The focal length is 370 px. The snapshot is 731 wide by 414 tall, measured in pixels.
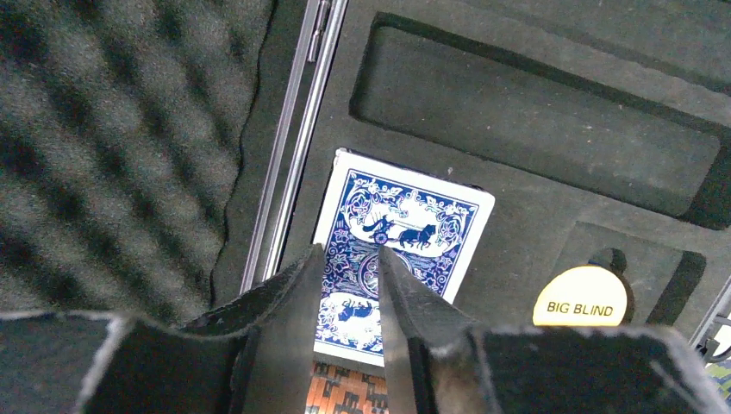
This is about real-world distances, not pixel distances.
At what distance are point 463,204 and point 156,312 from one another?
13.8 cm

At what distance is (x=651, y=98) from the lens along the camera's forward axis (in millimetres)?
145

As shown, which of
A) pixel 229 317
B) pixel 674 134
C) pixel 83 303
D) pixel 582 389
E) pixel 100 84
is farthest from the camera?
pixel 674 134

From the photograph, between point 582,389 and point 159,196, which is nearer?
point 582,389

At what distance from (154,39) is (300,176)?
6.8 centimetres

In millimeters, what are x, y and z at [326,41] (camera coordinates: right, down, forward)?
(-14, -63, 139)

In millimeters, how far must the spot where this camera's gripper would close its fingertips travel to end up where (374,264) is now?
14

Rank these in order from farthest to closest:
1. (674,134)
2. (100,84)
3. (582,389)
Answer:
(674,134), (100,84), (582,389)

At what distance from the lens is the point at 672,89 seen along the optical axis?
0.14 m

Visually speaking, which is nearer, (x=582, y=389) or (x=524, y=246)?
(x=582, y=389)

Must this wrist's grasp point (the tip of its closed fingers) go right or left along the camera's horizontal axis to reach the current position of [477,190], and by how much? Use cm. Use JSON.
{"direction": "right", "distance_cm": 5.1}

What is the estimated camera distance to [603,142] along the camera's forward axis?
171 millimetres

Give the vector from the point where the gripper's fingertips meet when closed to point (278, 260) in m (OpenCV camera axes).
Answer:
(-0.032, 0.005, 0.015)

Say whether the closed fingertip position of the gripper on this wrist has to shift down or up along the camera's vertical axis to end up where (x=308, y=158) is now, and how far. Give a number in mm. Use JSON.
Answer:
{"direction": "up", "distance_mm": 38}

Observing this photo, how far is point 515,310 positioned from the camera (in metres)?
0.17

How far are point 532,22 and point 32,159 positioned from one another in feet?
0.62

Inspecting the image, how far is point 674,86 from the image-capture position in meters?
0.14

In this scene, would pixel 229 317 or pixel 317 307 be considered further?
pixel 317 307

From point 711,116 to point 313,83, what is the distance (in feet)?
0.52

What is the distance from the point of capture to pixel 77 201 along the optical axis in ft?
0.41

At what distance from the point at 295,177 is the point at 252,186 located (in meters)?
0.02

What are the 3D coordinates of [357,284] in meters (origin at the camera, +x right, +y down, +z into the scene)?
(-0.003, 0.032, 0.159)

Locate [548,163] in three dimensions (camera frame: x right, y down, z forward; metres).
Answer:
(0.086, -0.022, 0.174)

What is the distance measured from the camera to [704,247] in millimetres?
163

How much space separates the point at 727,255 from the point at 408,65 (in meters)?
0.17

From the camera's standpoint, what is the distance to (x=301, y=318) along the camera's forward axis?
10.6 cm

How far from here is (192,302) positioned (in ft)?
0.55
